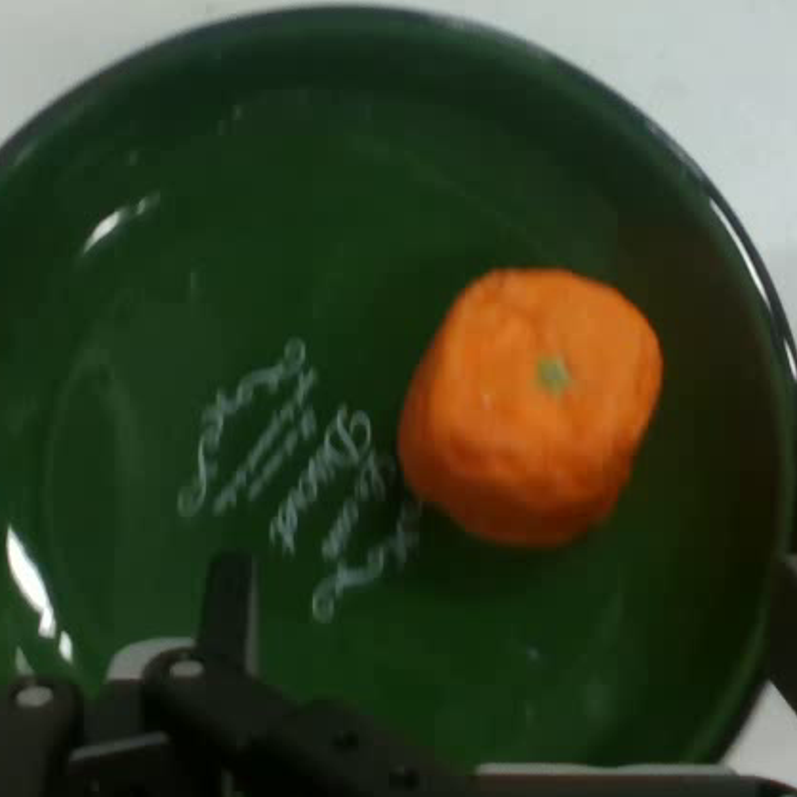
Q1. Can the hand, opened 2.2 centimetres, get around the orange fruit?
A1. Nope.

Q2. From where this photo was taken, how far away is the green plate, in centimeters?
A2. Approximately 31.1 centimetres.

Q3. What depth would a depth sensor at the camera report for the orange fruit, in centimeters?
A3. Approximately 24.6 centimetres.

